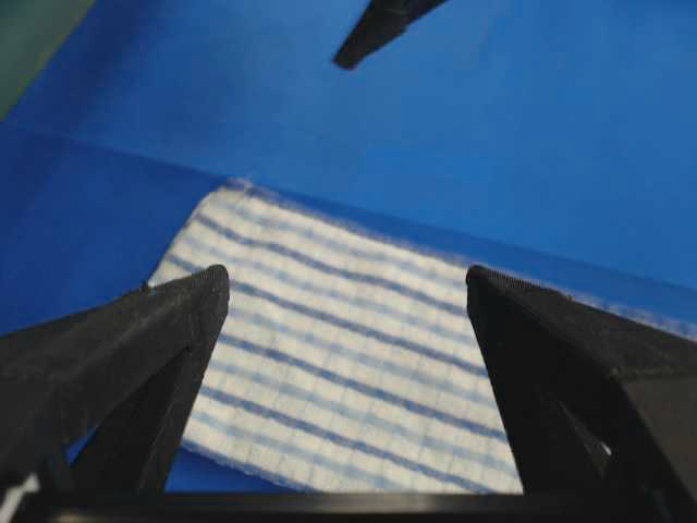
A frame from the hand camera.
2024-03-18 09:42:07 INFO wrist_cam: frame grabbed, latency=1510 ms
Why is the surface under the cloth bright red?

The surface under the cloth is not red; it is blue.

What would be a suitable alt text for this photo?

A striped, light-coloured cloth lies flat beneath a pair of dark gripper jaws.

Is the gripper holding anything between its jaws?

No, the jaws are open with nothing gripped between them.

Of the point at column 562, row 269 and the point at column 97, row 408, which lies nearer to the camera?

The point at column 97, row 408 is closer to the camera.

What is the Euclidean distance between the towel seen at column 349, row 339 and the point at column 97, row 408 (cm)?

Straight line: 23.6 cm.

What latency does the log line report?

The log line reports a latency of 1510 ms.

